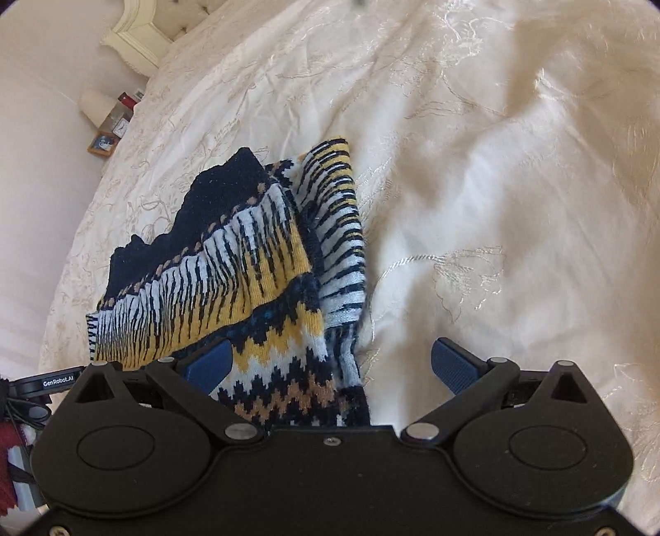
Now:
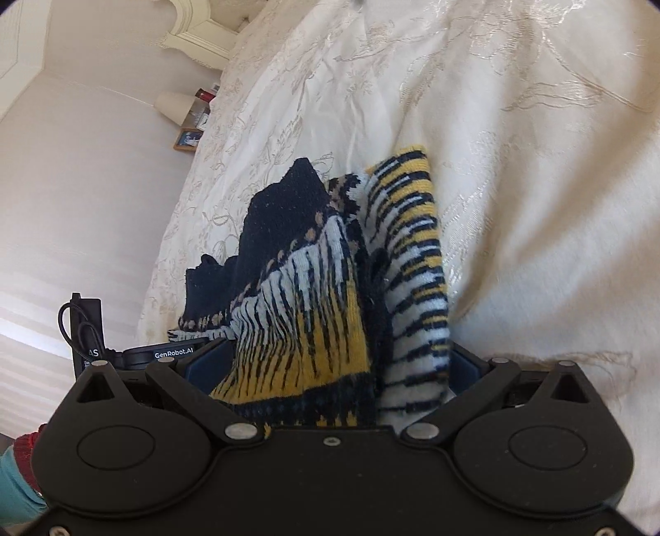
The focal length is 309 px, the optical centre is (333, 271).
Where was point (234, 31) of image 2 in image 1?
[170, 40]
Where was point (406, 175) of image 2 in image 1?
[334, 152]
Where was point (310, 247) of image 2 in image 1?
[253, 208]
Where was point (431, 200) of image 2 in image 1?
[350, 168]
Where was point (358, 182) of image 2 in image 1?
[291, 164]
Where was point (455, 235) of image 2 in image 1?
[364, 192]
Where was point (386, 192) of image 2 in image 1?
[319, 162]
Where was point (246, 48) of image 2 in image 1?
[179, 57]
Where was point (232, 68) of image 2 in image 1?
[162, 75]
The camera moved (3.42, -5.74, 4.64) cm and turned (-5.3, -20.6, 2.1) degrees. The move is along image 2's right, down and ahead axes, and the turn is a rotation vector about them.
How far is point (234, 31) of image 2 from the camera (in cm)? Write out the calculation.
In image 1: (170, 40)
Lens distortion: too large to triangulate
Estimated depth ≈ 120.6 cm
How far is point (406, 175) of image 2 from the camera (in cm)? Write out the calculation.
In image 1: (334, 152)
Lens distortion: small
Corrected for the turn = (334, 152) rotated by (5.3, 20.6, -2.1) degrees = (447, 106)
Parallax in y = 106 - 175 = -69 px
Pixels from centre = 106 - 271 = -165 px
Depth = (focal length · move down - pixels from centre · move ahead) / parallax = (309 · (-5.74) - (-165) · 4.64) / (-69) = (-1773.66 - (-765.6)) / (-69) = -1008.06 / (-69) = 14.6 cm
